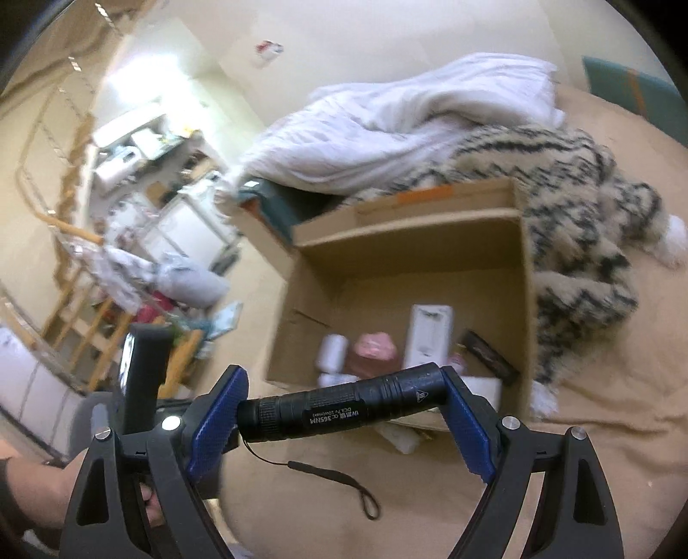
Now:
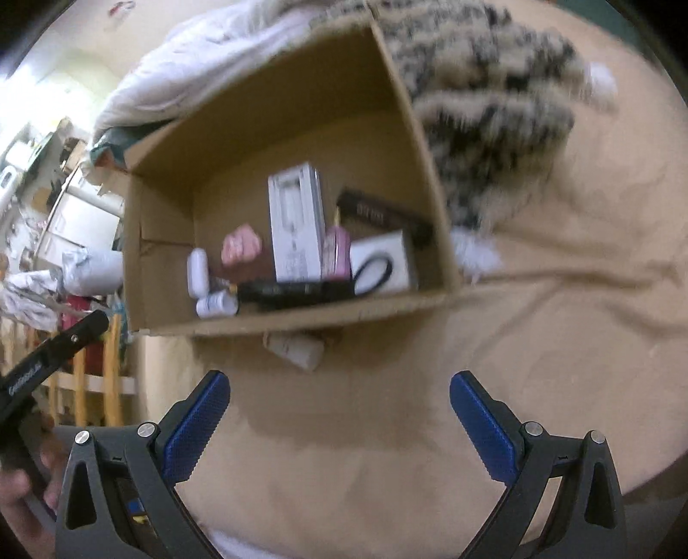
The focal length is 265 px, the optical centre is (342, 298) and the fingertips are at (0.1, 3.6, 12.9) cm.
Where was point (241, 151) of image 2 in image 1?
[393, 270]
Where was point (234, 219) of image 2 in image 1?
[374, 322]
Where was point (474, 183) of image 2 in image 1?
[557, 348]
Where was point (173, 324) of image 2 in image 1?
[297, 383]
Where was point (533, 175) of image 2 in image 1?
[599, 344]
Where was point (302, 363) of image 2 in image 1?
[402, 449]
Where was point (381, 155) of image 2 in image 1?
[500, 310]
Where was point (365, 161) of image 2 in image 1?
[488, 312]
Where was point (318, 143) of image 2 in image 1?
[454, 284]
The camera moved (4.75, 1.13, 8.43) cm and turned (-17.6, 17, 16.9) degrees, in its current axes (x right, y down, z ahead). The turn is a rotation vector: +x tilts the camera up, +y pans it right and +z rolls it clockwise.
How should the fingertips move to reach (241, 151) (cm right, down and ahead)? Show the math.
Same point in image 1: (393, 270)
Lens distortion: too large to triangulate
Depth ≈ 23.8 cm
Right of the camera ≈ -10.8 cm
Down from the camera ≈ -15.8 cm
From the fingertips = (right, down, depth) - fingertips = (-10.8, -15.8, 23.8) - (0.1, 3.6, 12.9) = (-10.9, -19.4, 10.9) cm
Between the fingers? no
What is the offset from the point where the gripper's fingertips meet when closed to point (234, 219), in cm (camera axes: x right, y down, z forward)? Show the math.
Same point in image 1: (374, 322)
Lens distortion: too large to triangulate
Depth ≈ 26.2 cm
Right of the camera ≈ -11.7 cm
Down from the camera ≈ -8.6 cm
From the fingertips = (right, down, depth) - fingertips = (-11.7, -8.6, 26.2) - (0.1, 3.6, 12.9) = (-11.8, -12.2, 13.3) cm
Between the fingers? no
